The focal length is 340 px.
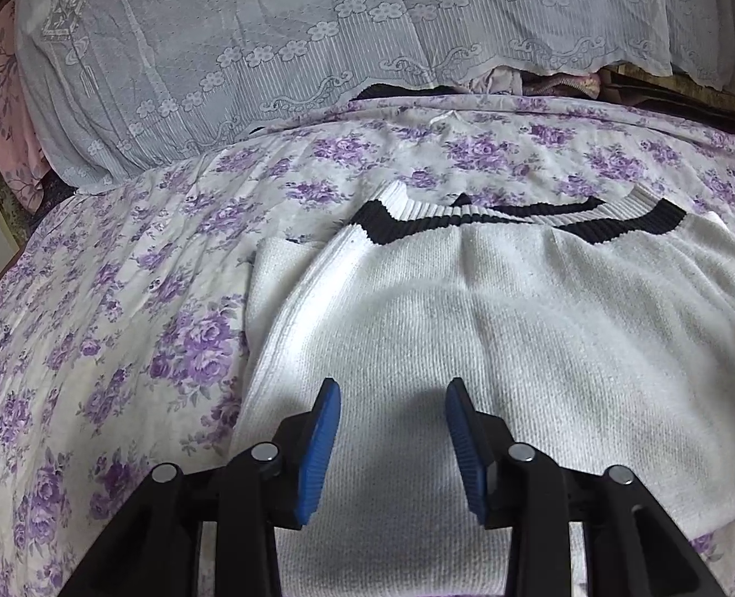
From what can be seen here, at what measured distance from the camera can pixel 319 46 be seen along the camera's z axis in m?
0.46

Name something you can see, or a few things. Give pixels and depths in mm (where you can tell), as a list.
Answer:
- white knit sweater (535, 339): 123 mm
- white lace cover (341, 35)
- purple-flowered bedsheet (92, 339)

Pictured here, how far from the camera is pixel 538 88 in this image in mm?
442

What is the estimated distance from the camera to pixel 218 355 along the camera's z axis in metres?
0.17

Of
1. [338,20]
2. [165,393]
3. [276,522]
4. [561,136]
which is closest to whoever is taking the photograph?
[276,522]

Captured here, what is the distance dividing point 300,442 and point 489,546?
66 millimetres

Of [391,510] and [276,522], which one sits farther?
[391,510]

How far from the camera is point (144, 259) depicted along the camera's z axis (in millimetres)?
285

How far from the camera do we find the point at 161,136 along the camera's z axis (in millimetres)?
561

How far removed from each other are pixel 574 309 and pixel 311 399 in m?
0.13

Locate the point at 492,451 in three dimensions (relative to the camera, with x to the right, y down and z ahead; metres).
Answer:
(0.031, 0.038, 0.074)

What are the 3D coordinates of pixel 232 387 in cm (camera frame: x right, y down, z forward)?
(-6.9, 4.4, 15.8)

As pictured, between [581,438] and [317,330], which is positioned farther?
[317,330]

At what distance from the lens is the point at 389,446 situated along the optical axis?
114mm

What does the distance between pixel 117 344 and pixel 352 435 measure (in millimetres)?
193

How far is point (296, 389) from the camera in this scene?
14.0 cm

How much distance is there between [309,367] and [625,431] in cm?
13.5

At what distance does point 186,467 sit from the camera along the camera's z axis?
0.12m
